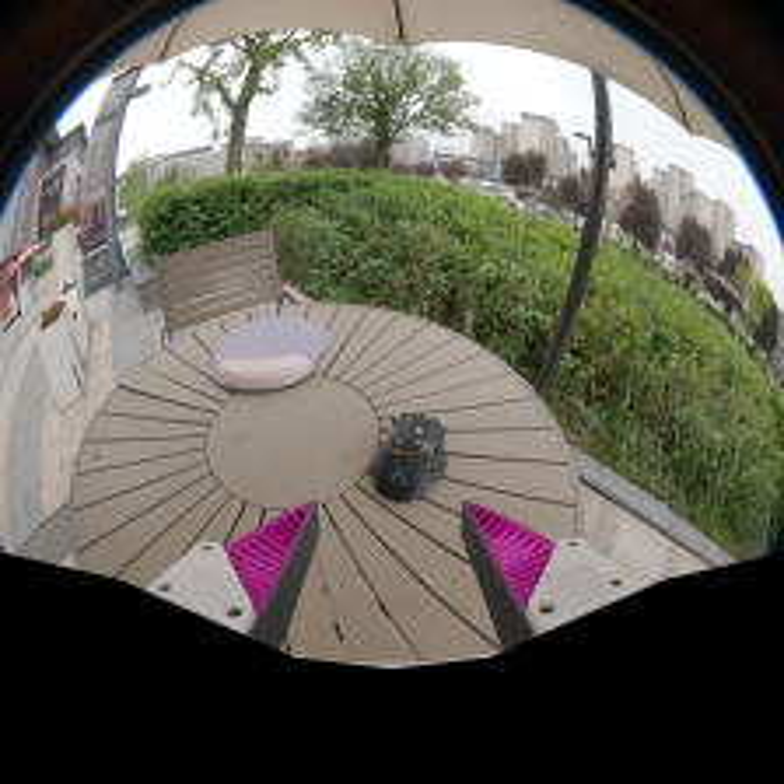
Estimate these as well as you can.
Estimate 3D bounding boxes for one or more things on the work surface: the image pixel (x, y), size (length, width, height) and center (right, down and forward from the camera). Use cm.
- black computer mouse: [414, 456], [11.2, 7.7, 4.2], [2.5, 7.8, 36.2] cm

